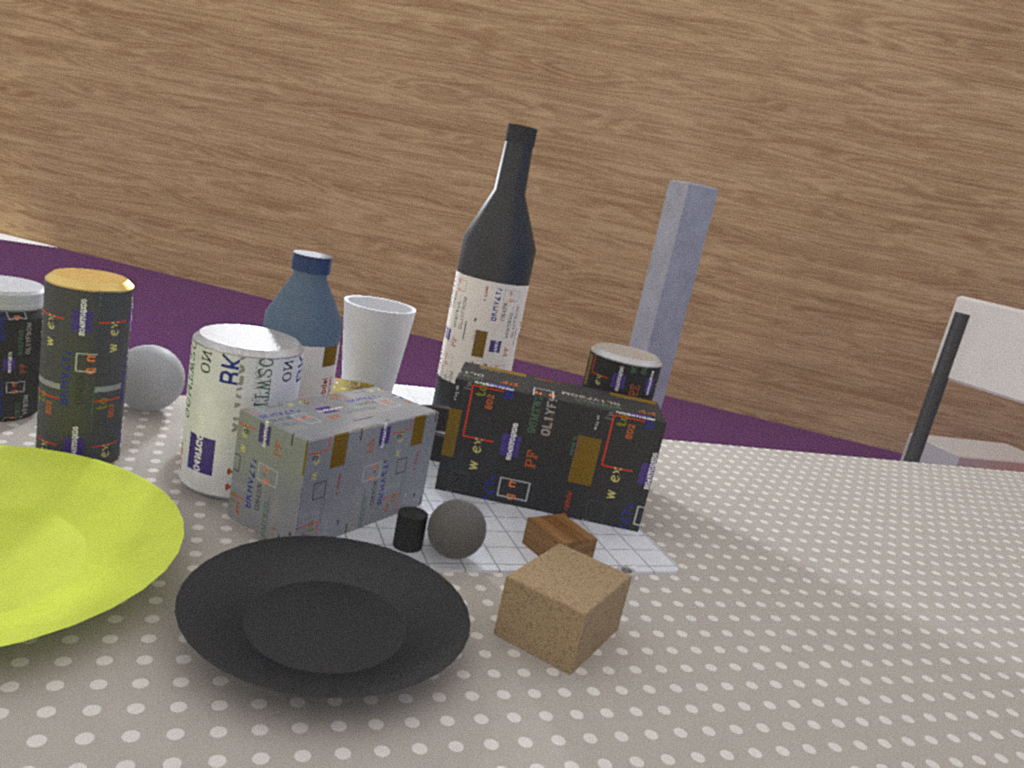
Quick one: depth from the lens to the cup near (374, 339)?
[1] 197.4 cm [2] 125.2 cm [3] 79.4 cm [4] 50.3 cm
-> [3] 79.4 cm
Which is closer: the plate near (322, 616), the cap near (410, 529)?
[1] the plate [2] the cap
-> [1] the plate
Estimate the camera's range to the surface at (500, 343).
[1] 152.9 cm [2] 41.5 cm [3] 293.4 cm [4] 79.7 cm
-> [4] 79.7 cm
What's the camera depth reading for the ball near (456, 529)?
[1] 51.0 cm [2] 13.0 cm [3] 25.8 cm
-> [1] 51.0 cm
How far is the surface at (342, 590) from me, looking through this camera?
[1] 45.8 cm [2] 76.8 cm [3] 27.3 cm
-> [1] 45.8 cm
